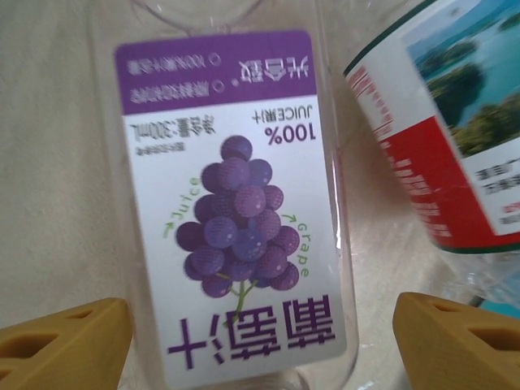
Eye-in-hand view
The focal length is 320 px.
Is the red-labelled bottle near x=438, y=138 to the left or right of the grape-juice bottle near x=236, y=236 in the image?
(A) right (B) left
(A) right
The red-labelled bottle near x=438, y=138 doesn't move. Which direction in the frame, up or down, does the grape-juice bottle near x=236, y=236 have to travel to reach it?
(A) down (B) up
(B) up
